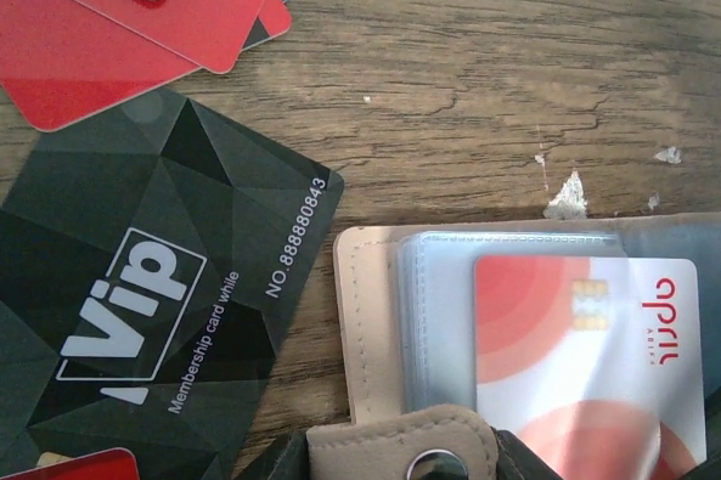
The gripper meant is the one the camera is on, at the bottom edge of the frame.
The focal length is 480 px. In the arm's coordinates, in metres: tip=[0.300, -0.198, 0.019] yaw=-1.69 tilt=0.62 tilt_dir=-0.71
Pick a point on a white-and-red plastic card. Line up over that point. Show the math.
White-and-red plastic card: at (585, 356)
Spot straight below the gripper: (397, 460)
Error right in the image ≈ 0.045 m
Error up in the image ≈ 0.019 m
Image right, in the arm's axes = (cos(yaw), sin(yaw)) = (cos(-1.69), sin(-1.69)) = (-0.119, -0.993)
Image up, in the arm's axes = (-sin(yaw), cos(yaw)) = (0.993, -0.119)
Move = error right × image right + error up × image up = 0.045 × (-0.119, -0.993) + 0.019 × (0.993, -0.119) = (0.014, -0.047) m
New position = tip + move = (0.300, -0.198) + (0.014, -0.047) = (0.314, -0.245) m
Length of the move = √(0.014² + (-0.047)²) = 0.049 m
Lined up before the move (within 0.02 m)? 0.049 ≥ 0.02, so no
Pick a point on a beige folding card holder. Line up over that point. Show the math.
Beige folding card holder: at (365, 344)
Spot straight below the gripper: (397, 460)
Error right in the image ≈ -0.005 m
Error up in the image ≈ 0.024 m
Image right, in the arm's axes = (cos(yaw), sin(yaw)) = (cos(-1.69), sin(-1.69)) = (-0.119, -0.993)
Image up, in the arm's axes = (-sin(yaw), cos(yaw)) = (0.993, -0.119)
Move = error right × image right + error up × image up = -0.005 × (-0.119, -0.993) + 0.024 × (0.993, -0.119) = (0.024, 0.002) m
New position = tip + move = (0.300, -0.198) + (0.024, 0.002) = (0.324, -0.196) m
Length of the move = √(0.024² + 0.002²) = 0.024 m
Lined up before the move (within 0.02 m)? 0.024 ≥ 0.02, so no
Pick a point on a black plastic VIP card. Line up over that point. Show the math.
Black plastic VIP card: at (146, 308)
Spot straight below the gripper: (397, 460)
Error right in the image ≈ -0.047 m
Error up in the image ≈ 0.031 m
Image right, in the arm's axes = (cos(yaw), sin(yaw)) = (cos(-1.69), sin(-1.69)) = (-0.119, -0.993)
Image up, in the arm's axes = (-sin(yaw), cos(yaw)) = (0.993, -0.119)
Move = error right × image right + error up × image up = -0.047 × (-0.119, -0.993) + 0.031 × (0.993, -0.119) = (0.036, 0.043) m
New position = tip + move = (0.300, -0.198) + (0.036, 0.043) = (0.336, -0.155) m
Length of the move = √(0.036² + 0.043²) = 0.056 m
Lined up before the move (within 0.02 m)? 0.056 ≥ 0.02, so no
